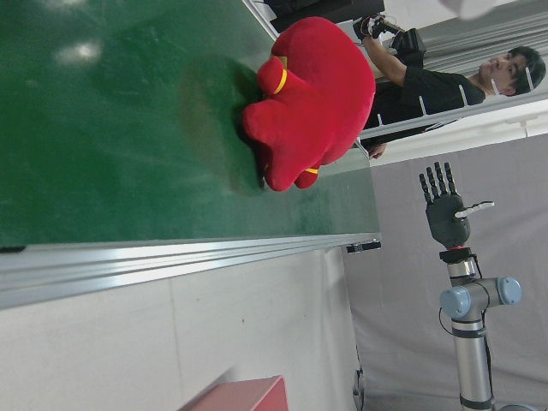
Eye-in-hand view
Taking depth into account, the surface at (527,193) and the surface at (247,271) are 115.4 centimeters apart.
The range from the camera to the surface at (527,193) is 140.5 centimeters.
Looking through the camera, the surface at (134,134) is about 20.7 centimeters away.
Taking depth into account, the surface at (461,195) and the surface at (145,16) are 148.9 centimeters apart.
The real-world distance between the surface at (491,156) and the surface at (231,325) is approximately 123.0 centimeters.
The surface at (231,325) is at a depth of 68.6 centimeters.
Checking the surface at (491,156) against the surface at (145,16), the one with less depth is the surface at (145,16).
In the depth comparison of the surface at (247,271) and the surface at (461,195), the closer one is the surface at (247,271).
